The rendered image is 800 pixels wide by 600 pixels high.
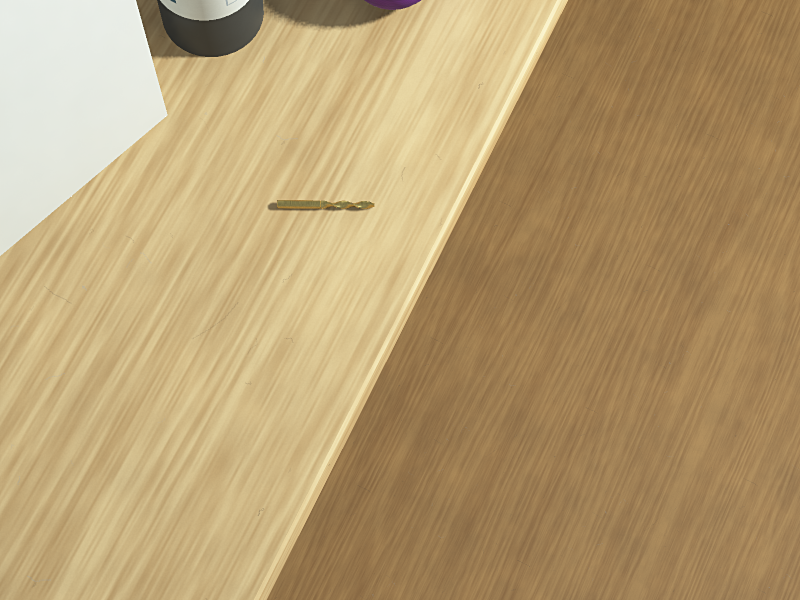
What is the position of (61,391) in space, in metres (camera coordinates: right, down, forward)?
(-0.180, 0.049, 0.777)

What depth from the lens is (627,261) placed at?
5.657ft

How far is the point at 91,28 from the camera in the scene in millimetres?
712

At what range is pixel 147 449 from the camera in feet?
2.52

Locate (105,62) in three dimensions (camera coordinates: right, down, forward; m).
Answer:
(-0.150, -0.121, 0.745)

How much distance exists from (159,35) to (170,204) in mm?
109

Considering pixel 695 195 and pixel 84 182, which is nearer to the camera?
pixel 84 182

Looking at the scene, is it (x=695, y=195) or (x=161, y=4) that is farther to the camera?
(x=695, y=195)

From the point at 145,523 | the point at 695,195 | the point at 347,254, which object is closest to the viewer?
the point at 145,523

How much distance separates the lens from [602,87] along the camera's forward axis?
1.81 m

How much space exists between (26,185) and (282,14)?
19.0cm

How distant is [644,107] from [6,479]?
47.28 inches

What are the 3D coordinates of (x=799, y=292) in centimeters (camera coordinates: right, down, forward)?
(46.8, -0.9, 171.4)

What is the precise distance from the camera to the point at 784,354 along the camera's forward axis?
66.39 inches

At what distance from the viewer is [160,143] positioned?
0.83 meters

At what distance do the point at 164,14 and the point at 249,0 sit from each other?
0.166 feet

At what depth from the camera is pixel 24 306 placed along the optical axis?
0.79m

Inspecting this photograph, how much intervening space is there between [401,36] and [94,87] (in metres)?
0.20

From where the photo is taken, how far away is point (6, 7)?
25.52 inches

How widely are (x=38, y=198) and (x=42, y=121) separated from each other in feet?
0.21

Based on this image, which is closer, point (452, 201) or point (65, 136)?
point (65, 136)

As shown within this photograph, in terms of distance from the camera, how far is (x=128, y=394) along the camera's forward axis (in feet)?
2.55

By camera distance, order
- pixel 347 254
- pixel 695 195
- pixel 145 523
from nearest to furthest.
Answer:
pixel 145 523
pixel 347 254
pixel 695 195
